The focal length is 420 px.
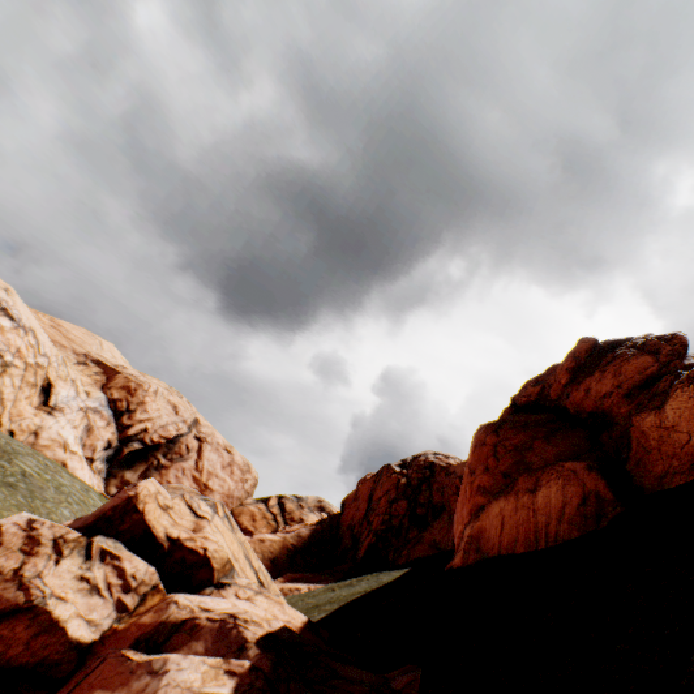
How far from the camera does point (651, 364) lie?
14.2 m

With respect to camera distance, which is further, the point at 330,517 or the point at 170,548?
the point at 330,517

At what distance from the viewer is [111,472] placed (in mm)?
53725

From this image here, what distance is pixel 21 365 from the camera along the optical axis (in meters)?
39.6

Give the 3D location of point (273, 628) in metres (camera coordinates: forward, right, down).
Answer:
(12.32, -2.09, 8.14)

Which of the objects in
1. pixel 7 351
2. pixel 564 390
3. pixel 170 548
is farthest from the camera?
pixel 7 351

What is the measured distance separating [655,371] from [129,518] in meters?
19.5

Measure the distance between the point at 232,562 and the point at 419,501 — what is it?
20.2 m

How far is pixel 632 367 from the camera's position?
14.6 metres

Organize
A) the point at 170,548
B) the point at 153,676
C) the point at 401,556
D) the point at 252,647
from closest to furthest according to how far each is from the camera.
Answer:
the point at 153,676 → the point at 252,647 → the point at 170,548 → the point at 401,556

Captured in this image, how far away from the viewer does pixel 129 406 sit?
54.7m

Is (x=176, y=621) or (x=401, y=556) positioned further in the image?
(x=401, y=556)

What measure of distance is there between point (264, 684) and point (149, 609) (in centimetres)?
570

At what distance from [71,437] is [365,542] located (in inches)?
1335

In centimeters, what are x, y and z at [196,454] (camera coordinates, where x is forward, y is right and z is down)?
(6170, -2147, 1550)

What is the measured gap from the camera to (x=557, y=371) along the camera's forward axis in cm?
1760

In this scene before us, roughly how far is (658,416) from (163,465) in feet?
193

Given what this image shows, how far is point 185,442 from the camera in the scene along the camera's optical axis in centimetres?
6132

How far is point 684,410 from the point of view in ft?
37.8

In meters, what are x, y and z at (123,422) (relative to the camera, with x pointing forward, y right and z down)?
(53.95, -27.70, 9.36)

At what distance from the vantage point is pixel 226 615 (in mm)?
11181

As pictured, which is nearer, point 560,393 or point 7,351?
point 560,393

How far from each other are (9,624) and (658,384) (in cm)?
1973
